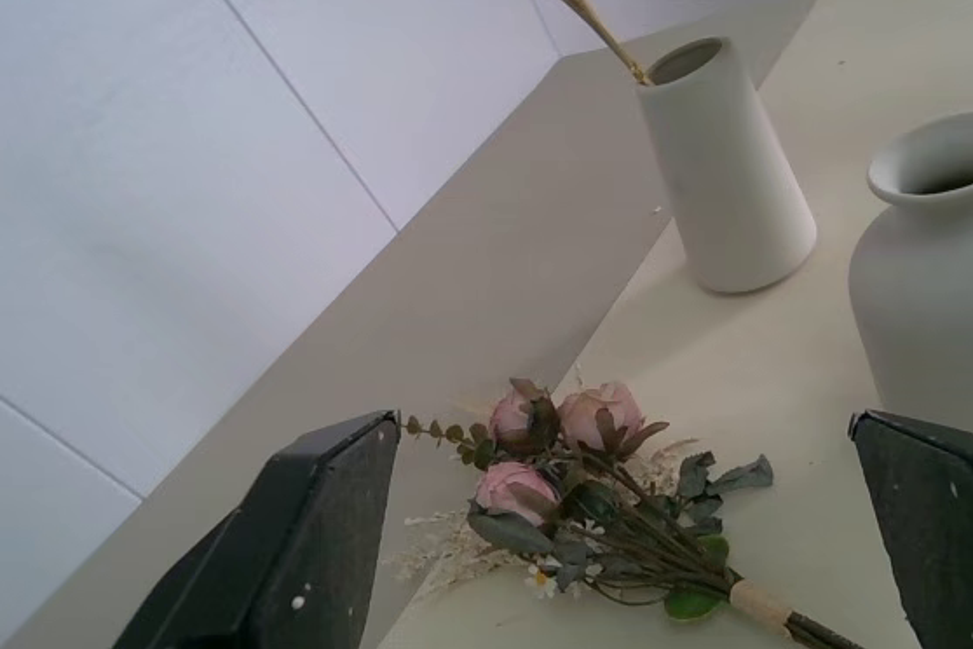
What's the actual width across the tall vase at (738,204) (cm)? 6.6cm
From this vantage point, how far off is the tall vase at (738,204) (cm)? 38.4cm
